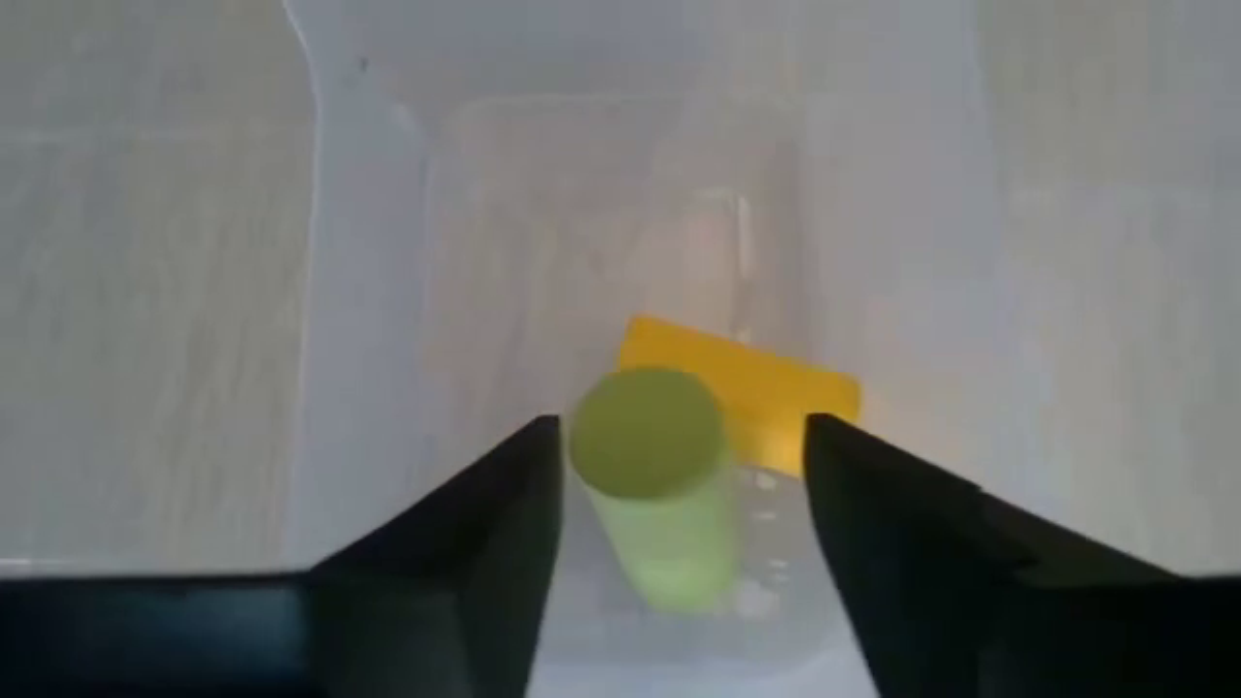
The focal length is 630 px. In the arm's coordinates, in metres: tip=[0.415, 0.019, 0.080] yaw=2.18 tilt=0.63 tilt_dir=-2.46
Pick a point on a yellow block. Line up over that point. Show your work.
Yellow block: pixel (747, 396)
Going straight down, the gripper lands at: (681, 454)
Gap right in the image ~ 0.019 m
Gap up in the image ~ 0.018 m
Image right, in the arm's axes = (cos(yaw), sin(yaw)) = (cos(2.18), sin(2.18)) = (-0.572, 0.820)
Image up, in the arm's axes = (-sin(yaw), cos(yaw)) = (-0.820, -0.572)
Move = gap right * image right + gap up * image up = 0.019 * (-0.572, 0.820) + 0.018 * (-0.820, -0.572) = (-0.026, 0.005) m
Target = tip + move = (0.415, 0.019) + (-0.026, 0.005) = (0.389, 0.024) m
Distance to move = sqrt((-0.026)**2 + 0.005**2) = 0.026 m
Lined up before the move (within 0.02 m)? 0.026 >= 0.02, so no
